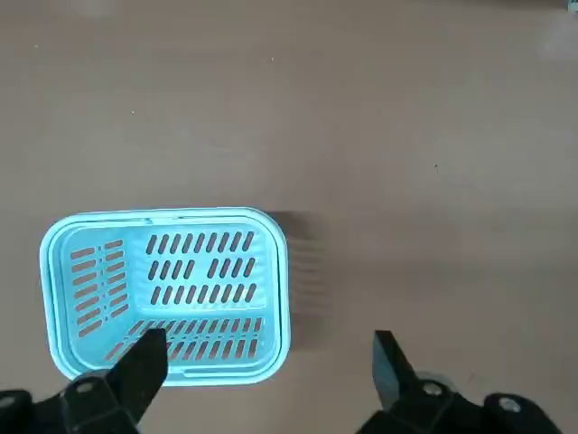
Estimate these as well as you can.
Q: distance from camera to the point at x=334, y=252?
A: approximately 24.7 in
Q: please estimate depth for the blue basket at x=168, y=295
A: approximately 25.2 in
Q: Say the depth of the point at x=99, y=192.
A: approximately 24.6 in
Q: How far is the point at x=380, y=241 from me, looking through this camera?
A: approximately 24.5 in
Q: Are the camera and the point at x=411, y=348 separated by more than 10 in?
A: yes
Q: What distance separates the point at x=525, y=26 from the camera?
A: approximately 22.9 in
